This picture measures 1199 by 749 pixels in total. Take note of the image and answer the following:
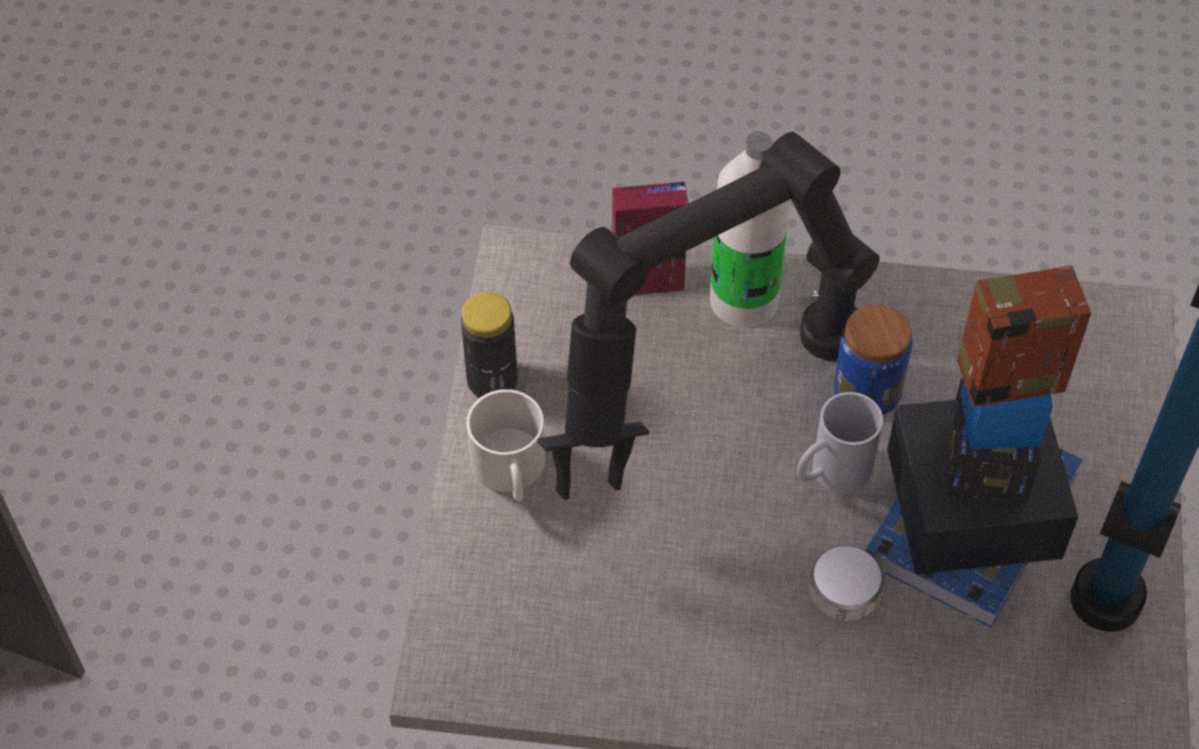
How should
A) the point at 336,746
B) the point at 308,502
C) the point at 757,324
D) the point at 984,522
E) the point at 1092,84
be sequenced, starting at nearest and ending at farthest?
the point at 984,522 → the point at 757,324 → the point at 336,746 → the point at 308,502 → the point at 1092,84

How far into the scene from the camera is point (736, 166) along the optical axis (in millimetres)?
2443

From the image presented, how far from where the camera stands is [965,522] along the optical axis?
2.337 meters

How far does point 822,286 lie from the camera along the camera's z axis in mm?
2532

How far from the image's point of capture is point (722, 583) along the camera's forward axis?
244.3 centimetres

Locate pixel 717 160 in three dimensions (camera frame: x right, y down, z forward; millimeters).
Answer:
(222, -403, 3949)

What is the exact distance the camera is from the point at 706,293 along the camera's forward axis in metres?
2.675

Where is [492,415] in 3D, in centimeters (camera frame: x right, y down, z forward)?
(-12.9, 4.9, 252.5)

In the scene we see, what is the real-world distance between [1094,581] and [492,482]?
70.9 centimetres

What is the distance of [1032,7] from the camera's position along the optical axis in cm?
416.6

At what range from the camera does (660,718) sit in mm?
2349

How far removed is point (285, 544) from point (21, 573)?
529 mm

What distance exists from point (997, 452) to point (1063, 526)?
0.470ft

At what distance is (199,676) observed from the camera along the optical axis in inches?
132.28

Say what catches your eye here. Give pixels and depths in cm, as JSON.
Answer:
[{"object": "box", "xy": [968, 520], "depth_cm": 233.9}, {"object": "jar", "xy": [489, 344], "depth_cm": 247.8}]

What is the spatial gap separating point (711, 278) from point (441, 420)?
1.102 meters

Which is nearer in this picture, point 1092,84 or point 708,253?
point 708,253

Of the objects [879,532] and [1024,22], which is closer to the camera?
[879,532]
